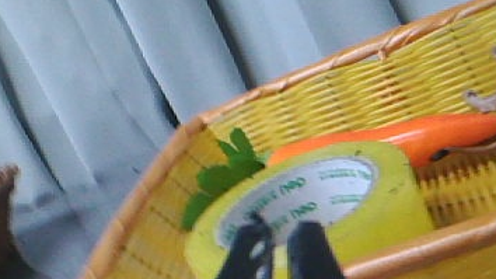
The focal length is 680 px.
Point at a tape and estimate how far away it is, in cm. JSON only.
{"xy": [353, 187], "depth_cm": 34.7}
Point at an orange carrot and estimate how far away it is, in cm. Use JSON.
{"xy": [425, 135], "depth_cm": 38.8}
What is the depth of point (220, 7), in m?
0.676
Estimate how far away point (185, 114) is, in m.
0.679
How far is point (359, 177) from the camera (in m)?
0.339
